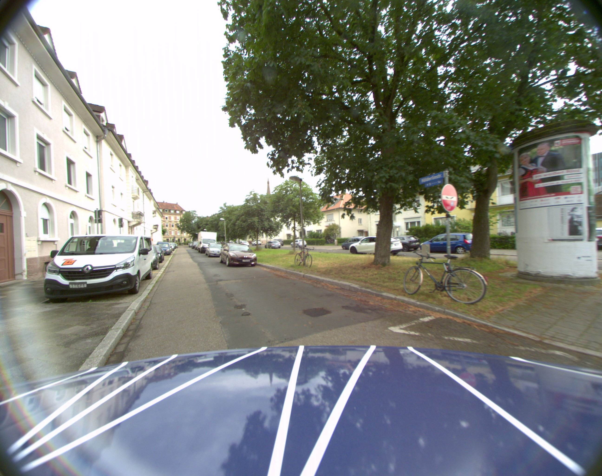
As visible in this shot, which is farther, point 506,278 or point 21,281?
point 21,281

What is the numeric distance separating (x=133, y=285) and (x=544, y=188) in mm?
11778

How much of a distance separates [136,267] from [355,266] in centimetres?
843

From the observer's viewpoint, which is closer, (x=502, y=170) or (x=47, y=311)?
(x=47, y=311)

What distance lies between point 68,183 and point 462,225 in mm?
29862

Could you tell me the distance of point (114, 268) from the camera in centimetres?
595

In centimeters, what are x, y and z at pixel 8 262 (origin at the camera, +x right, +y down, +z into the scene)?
(-1096, 82, 788)

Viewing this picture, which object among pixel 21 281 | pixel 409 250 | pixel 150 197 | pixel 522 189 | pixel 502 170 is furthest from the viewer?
pixel 150 197

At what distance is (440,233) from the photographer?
22.1m

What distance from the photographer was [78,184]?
515 inches

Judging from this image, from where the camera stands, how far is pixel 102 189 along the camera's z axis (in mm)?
16421

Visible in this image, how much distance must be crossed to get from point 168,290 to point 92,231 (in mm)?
12738

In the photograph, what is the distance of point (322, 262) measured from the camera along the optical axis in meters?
12.5

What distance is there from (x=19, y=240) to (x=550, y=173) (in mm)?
17491

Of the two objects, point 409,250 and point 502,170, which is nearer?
point 502,170

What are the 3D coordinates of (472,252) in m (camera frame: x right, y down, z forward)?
(7.19, 0.52, 8.90)

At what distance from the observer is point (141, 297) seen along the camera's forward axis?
678 cm

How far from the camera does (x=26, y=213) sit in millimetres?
8610

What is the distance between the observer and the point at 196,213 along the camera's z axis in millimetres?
78524

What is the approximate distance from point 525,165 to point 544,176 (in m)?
0.55

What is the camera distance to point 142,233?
31.7m

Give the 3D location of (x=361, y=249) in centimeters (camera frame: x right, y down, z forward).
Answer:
(505, 79, 1792)

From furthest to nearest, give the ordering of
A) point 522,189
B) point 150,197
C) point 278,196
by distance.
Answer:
point 150,197 > point 278,196 > point 522,189
